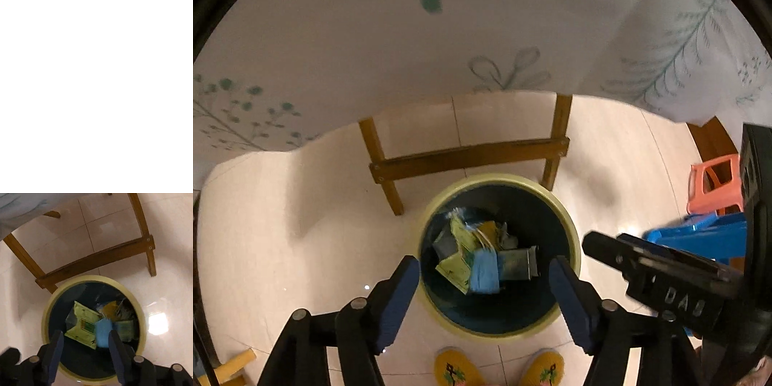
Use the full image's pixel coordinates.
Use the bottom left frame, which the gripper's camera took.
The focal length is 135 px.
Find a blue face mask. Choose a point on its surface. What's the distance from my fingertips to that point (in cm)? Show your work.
Where the fingertips would meet: at (86, 335), depth ≈ 12.9 cm
Blue face mask: at (104, 329), depth ≈ 37.9 cm
Forward = object depth − fingertip depth = 37.9 − 12.9 = 25.0 cm
Right of the fingertips ≈ 5.2 cm
Down from the fingertips ≈ 5.4 cm
Total distance = √(forward² + right² + down²) = √(25.0² + 5.2² + 5.4²) = 26.1 cm
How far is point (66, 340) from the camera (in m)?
0.376
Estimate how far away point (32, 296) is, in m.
0.702
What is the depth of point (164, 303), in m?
0.439
